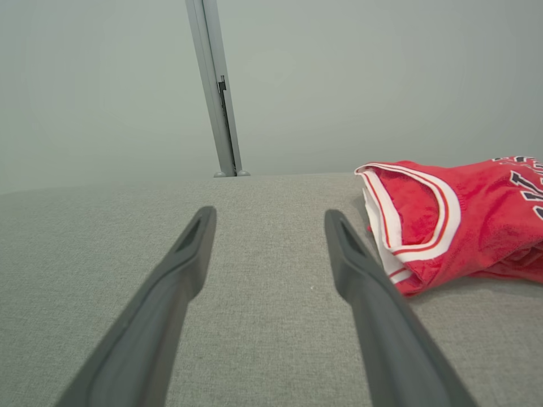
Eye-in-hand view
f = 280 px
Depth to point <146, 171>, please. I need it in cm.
83.2
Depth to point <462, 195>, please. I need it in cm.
26.5
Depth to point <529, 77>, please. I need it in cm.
59.5
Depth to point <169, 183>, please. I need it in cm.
51.0
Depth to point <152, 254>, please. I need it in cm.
32.4
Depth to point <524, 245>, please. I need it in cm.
21.7
